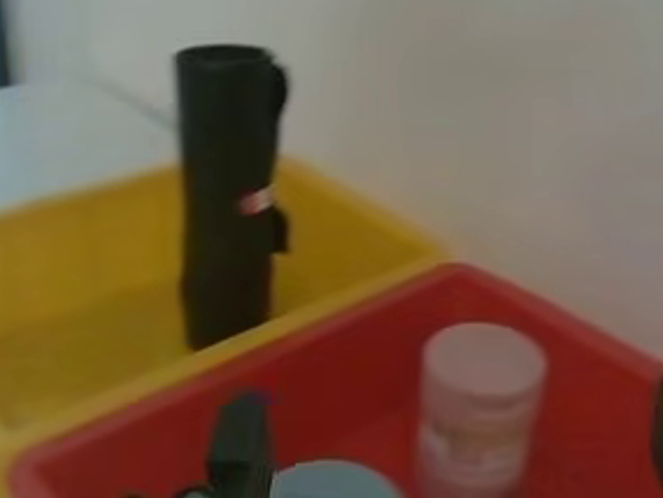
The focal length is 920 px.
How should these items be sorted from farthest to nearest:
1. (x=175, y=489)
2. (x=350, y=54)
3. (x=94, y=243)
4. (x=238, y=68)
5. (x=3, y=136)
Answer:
(x=3, y=136)
(x=350, y=54)
(x=94, y=243)
(x=238, y=68)
(x=175, y=489)

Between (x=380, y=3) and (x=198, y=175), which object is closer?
(x=198, y=175)

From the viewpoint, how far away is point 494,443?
360mm

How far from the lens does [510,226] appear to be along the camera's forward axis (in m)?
0.530

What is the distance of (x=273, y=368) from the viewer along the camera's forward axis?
0.389 metres

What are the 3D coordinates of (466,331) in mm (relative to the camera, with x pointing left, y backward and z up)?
(-57, -382, -35)

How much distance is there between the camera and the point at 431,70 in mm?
540

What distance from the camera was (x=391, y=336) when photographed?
0.433 meters

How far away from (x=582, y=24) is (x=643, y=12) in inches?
1.40

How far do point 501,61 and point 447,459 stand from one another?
23.4 cm

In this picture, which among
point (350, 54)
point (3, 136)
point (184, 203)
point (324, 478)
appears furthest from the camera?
point (3, 136)

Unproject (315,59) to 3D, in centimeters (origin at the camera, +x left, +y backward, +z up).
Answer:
(1.0, -61.4, 12.7)

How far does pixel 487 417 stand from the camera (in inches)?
13.90

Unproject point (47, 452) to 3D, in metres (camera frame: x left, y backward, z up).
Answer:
(0.098, -0.332, -0.071)

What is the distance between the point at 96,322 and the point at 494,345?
241 mm

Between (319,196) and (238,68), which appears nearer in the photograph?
(238,68)

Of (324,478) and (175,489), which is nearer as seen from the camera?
(324,478)

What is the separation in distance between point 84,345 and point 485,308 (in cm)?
21.2

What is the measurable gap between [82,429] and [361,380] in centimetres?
13.4

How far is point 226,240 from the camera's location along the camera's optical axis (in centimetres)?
45.8

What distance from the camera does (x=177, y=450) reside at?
36.8cm

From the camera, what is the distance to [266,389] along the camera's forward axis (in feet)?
1.279

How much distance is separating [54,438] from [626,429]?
0.764 feet
